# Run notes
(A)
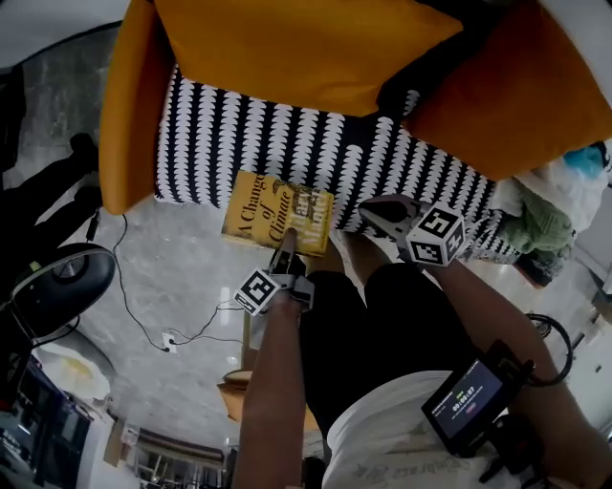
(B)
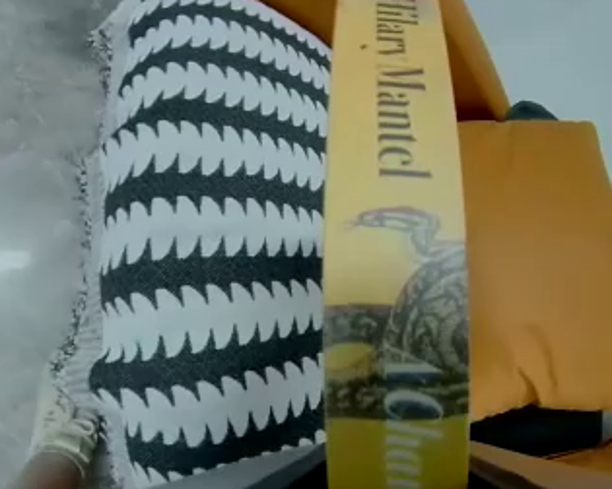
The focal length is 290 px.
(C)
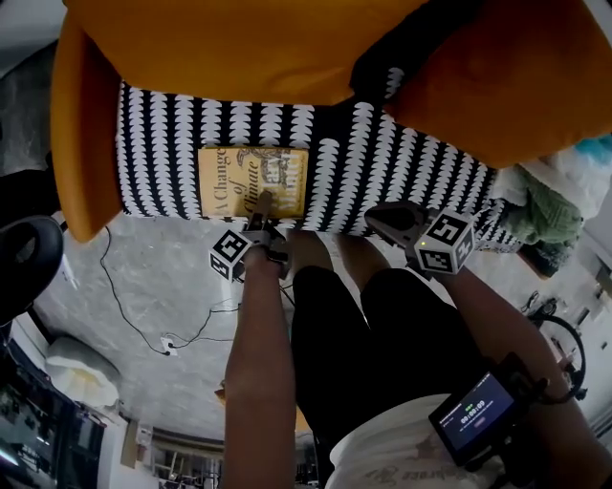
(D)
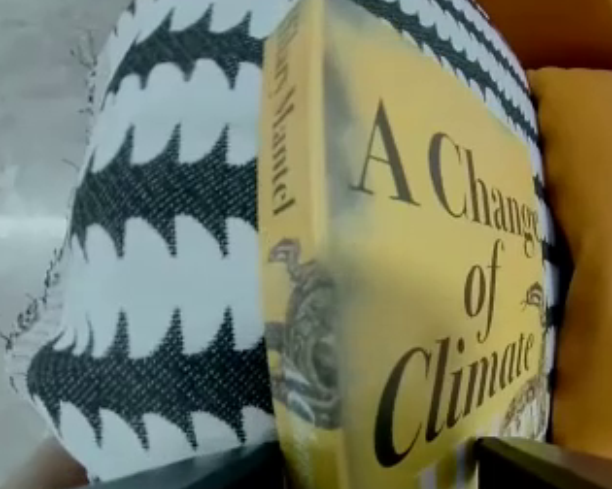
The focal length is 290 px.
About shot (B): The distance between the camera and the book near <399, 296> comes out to 7.1 centimeters.
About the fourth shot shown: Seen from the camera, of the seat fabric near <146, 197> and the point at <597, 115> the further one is the point at <597, 115>.
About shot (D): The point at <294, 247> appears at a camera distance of 6.9 centimeters.
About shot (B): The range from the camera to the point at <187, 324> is 19.0 centimeters.
